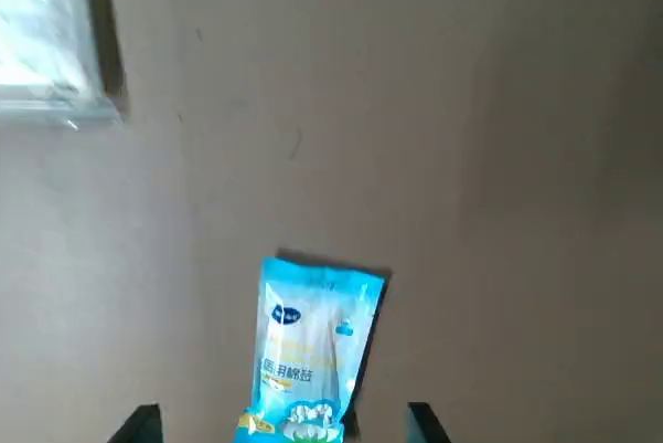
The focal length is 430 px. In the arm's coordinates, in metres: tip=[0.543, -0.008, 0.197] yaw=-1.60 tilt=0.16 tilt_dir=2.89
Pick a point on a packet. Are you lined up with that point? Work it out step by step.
Packet: pixel (316, 310)
Where the gripper would land: (309, 262)
Gap right in the picture ≈ 0.005 m
Gap up in the picture ≈ -0.038 m
Picture right, in the arm's axes = (cos(yaw), sin(yaw)) = (cos(-1.60), sin(-1.60)) = (-0.029, -1.000)
Picture up, in the arm's axes = (-sin(yaw), cos(yaw)) = (1.000, -0.029)
Move = gap right · picture right + gap up · picture up = 0.005 · (-0.029, -1.000) + (-0.038) · (1.000, -0.029) = (-0.038, -0.004) m
New position = tip + move = (0.543, -0.008) + (-0.038, -0.004) = (0.505, -0.012) m
Length of the move = √((-0.038)² + (-0.004)²) = 0.038 m
Lined up (within 0.02 m)? 0.038 ≥ 0.02, so no
